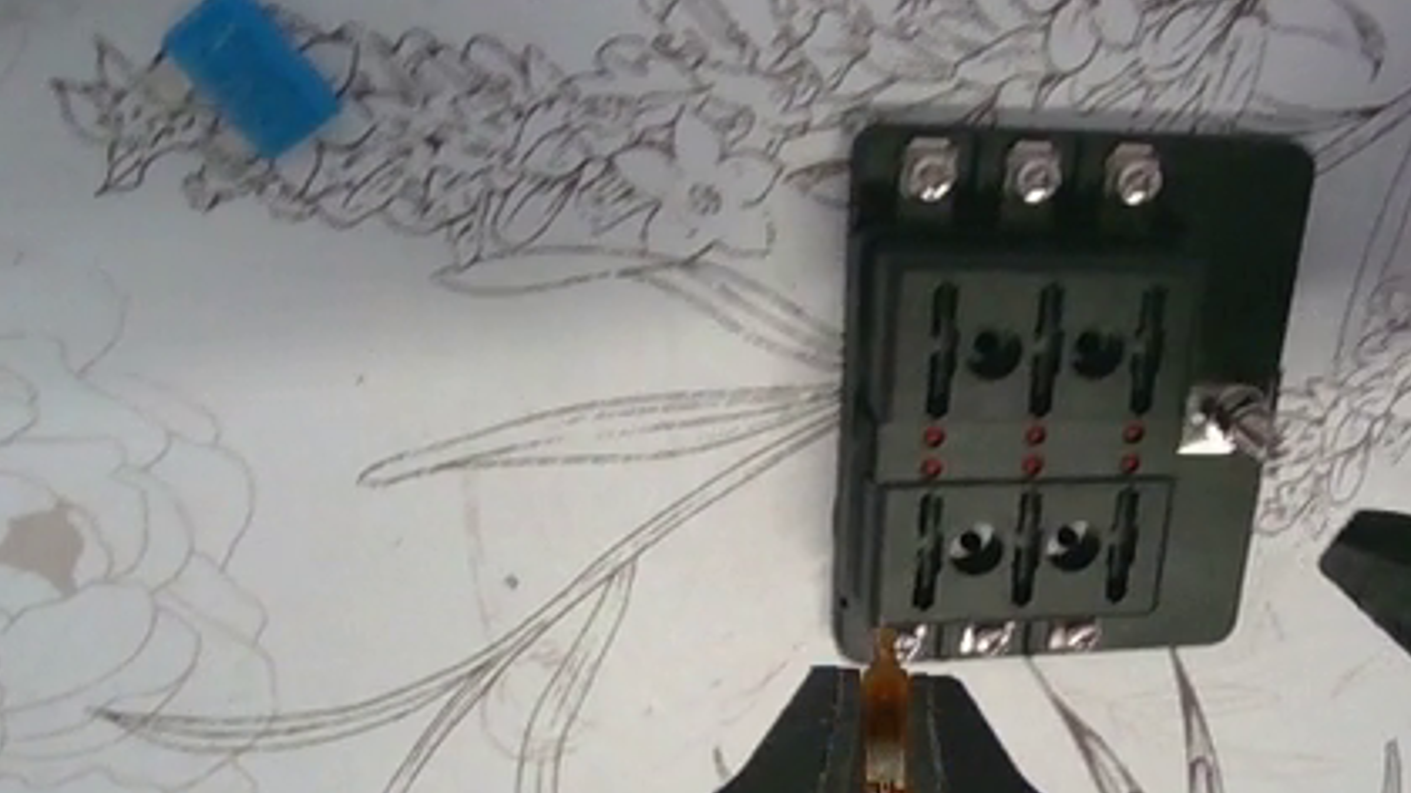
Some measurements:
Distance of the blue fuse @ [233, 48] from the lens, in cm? approximately 16.4 centimeters
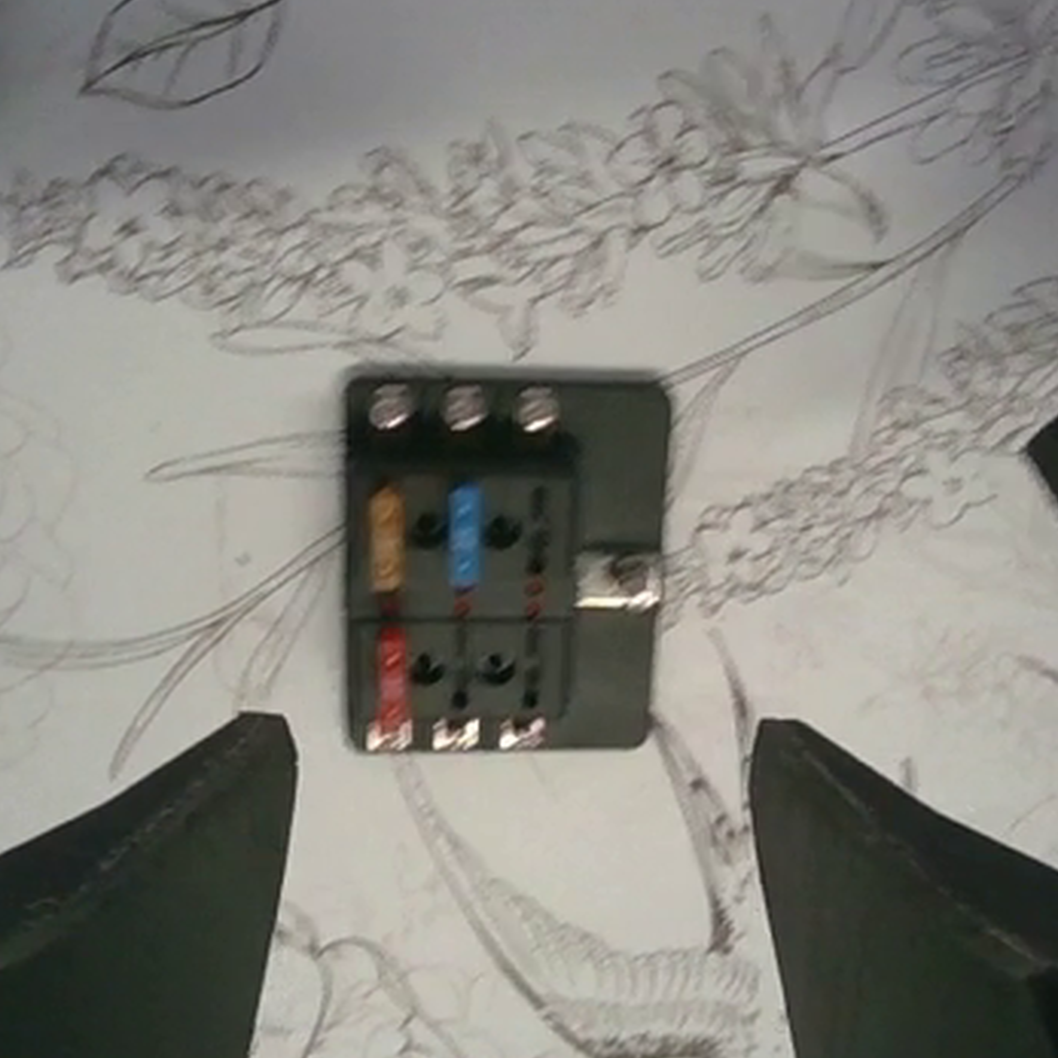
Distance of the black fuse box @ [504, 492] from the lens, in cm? approximately 24.2 centimeters
